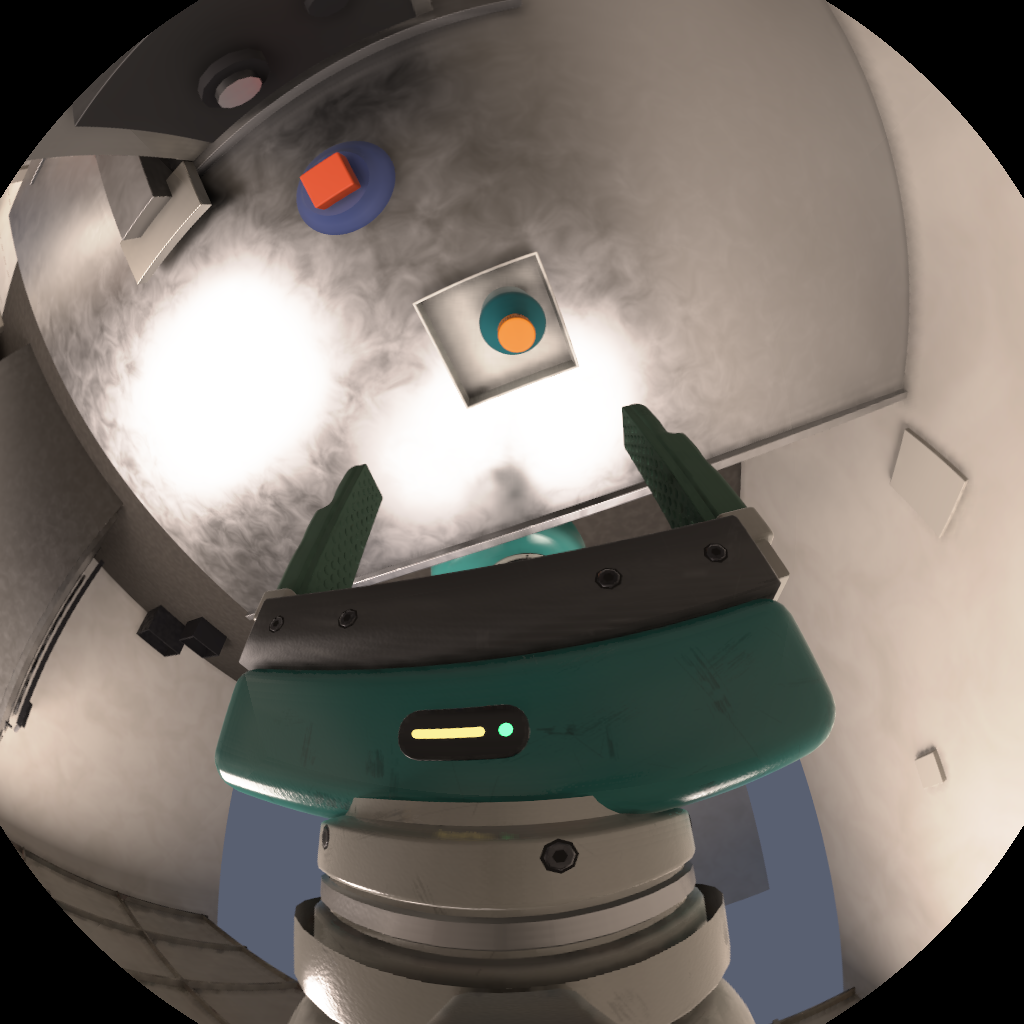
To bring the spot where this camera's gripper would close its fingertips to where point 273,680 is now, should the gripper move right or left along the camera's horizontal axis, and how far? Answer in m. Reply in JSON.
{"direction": "left", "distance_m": 0.039}

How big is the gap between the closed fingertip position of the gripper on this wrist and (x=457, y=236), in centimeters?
38.4

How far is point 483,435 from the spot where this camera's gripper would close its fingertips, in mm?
403

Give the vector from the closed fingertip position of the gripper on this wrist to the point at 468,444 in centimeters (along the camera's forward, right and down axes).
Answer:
(39.9, -5.9, -7.9)

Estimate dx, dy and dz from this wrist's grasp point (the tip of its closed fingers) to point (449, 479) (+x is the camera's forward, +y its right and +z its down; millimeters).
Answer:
(437, -95, -28)

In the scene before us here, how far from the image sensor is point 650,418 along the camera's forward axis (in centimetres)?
12.5

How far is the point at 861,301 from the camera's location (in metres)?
0.364

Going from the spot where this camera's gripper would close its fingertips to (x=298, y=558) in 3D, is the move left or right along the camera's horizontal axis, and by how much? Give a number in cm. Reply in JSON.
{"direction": "left", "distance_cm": 6.3}

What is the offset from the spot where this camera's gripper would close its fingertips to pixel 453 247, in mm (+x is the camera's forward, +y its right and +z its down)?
(215, -66, -307)

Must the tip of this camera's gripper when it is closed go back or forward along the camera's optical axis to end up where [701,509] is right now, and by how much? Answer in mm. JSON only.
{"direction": "back", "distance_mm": 65}

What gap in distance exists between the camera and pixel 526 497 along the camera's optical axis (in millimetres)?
619

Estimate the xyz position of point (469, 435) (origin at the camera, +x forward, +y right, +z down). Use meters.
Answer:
(0.540, -0.065, -0.116)

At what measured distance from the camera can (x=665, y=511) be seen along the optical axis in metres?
0.112

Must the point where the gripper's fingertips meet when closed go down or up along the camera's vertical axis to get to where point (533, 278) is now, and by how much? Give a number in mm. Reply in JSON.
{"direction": "up", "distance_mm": 267}

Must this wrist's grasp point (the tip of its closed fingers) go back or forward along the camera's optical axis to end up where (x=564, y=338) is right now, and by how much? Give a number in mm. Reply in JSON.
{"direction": "forward", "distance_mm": 286}

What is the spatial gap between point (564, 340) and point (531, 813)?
491mm

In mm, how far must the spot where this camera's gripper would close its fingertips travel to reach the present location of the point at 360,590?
93

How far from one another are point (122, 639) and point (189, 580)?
157.2 centimetres

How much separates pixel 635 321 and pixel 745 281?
20.1cm

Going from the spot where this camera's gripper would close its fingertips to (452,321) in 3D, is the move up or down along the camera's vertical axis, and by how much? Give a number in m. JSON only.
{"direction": "up", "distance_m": 0.220}
